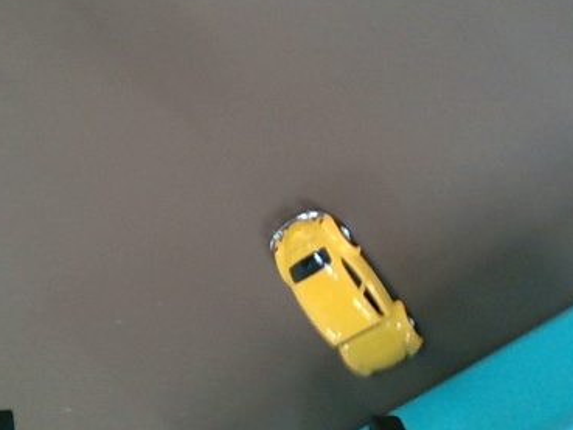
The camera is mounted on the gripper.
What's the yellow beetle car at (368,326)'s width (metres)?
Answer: 0.047 metres
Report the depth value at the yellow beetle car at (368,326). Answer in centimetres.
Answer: 34.6 centimetres
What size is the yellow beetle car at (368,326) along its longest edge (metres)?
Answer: 0.108 metres
